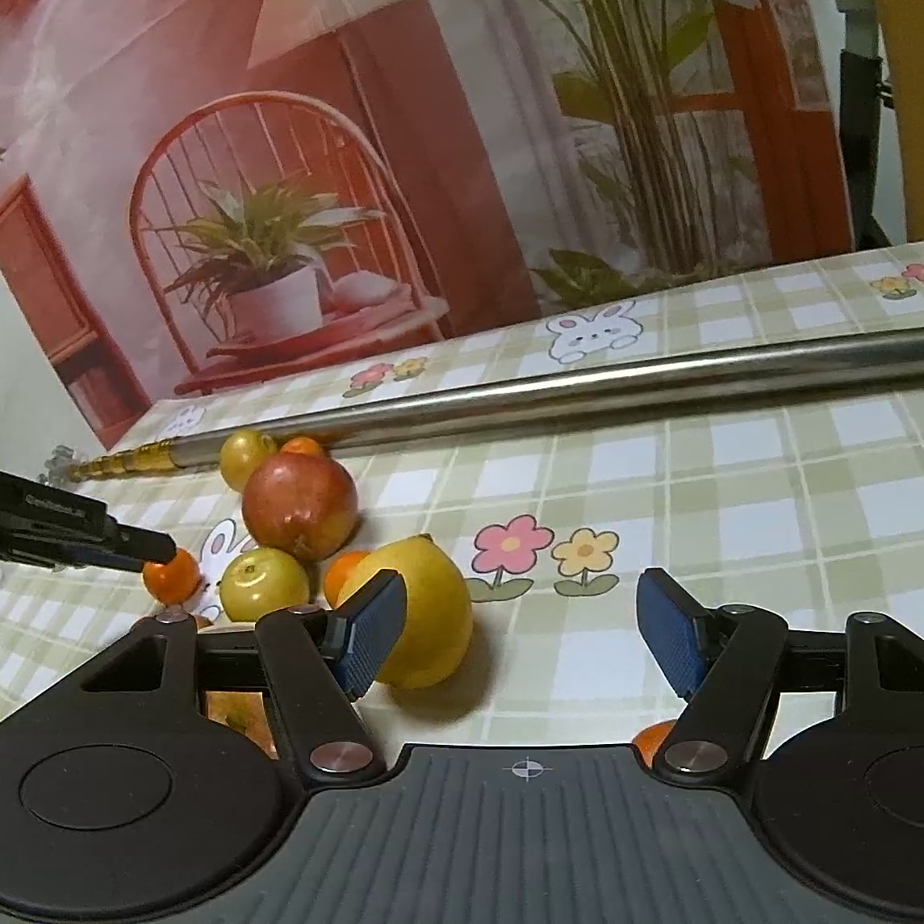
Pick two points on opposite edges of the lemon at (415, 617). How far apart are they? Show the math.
Physical size ≈ 5.9 cm
Opposite edges: (384, 545), (443, 681)
Size in the image = √((443 − 384)² + (681 − 545)²) = 148 px
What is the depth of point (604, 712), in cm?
20.5
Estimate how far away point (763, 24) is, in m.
0.480
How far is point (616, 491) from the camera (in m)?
0.301
